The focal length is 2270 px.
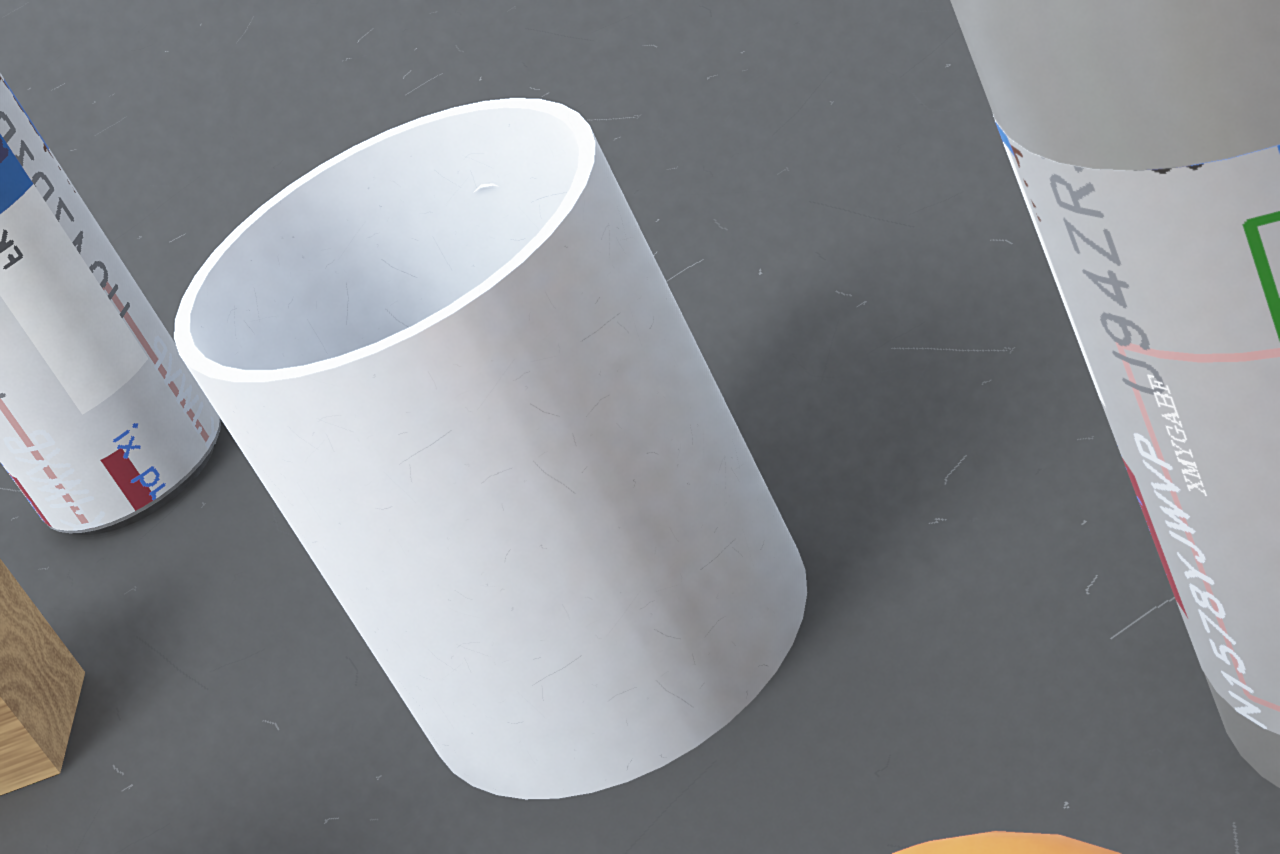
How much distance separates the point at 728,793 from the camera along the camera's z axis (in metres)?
0.407

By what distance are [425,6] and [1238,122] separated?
1.758ft

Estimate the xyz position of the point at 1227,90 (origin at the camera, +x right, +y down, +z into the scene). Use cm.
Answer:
(7.0, -4.0, 27.1)

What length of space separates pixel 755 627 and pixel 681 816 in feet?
0.126

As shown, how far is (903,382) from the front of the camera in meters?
0.486

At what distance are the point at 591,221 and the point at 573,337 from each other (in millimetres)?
20

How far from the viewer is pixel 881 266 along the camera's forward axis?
0.526m

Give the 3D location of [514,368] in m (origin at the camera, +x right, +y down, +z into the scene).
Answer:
(-0.021, -0.010, 0.375)

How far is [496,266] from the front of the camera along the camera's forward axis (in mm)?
450

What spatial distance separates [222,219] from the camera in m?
0.705

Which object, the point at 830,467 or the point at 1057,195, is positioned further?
the point at 830,467

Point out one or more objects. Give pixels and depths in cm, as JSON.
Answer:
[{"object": "mug", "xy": [501, 447], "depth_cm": 38.0}]

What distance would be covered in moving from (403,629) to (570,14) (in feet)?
1.163

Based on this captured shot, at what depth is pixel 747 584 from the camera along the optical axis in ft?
1.379

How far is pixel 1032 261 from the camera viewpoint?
1.646ft

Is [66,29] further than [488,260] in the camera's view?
Yes

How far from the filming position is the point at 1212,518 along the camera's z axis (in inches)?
12.58

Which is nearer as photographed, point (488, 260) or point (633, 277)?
point (633, 277)
